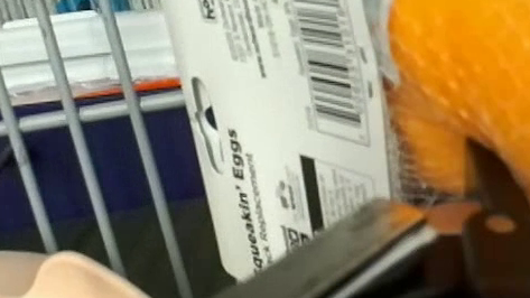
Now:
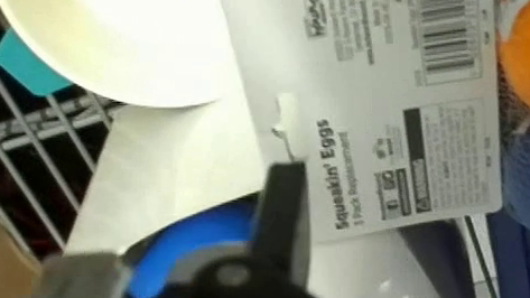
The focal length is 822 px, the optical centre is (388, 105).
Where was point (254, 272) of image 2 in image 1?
on the gripper
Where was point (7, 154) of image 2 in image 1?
out of view
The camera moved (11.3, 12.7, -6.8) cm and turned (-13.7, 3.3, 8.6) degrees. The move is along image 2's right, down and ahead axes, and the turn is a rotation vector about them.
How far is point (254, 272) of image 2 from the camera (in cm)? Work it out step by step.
Match in image 1: it moves with the camera, so can't triangulate
Depth by eye: about 11.6 cm
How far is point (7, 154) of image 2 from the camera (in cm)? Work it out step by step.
Match in image 1: out of view, so can't triangulate
Depth by eye: about 45.9 cm
